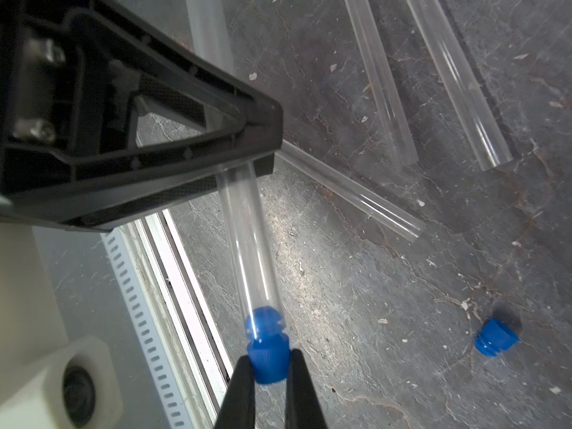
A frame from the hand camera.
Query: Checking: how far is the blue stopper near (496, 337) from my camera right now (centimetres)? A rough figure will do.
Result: 16 centimetres.
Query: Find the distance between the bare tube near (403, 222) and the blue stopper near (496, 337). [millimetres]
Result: 85 millimetres.
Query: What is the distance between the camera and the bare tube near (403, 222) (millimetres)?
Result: 190 millimetres.
